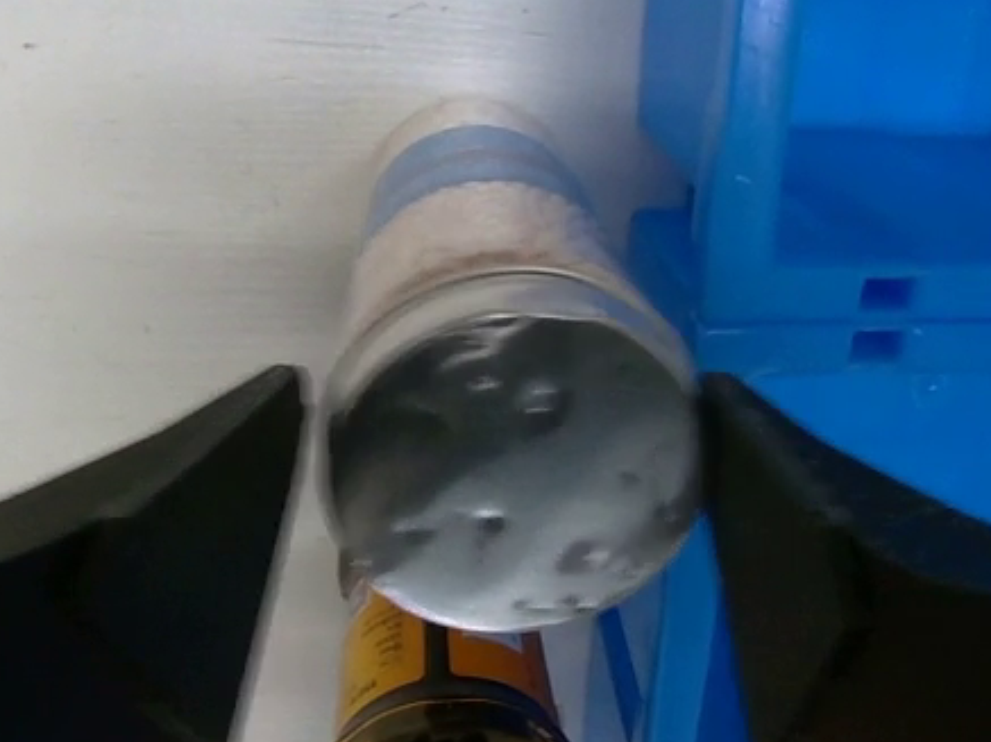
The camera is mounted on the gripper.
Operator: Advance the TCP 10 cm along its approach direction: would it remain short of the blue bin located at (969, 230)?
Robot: No.
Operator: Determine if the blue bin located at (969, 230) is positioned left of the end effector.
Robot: No.
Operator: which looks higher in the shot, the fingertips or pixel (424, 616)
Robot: The fingertips.
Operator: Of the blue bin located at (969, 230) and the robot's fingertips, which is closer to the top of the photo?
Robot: The blue bin located at (969, 230).
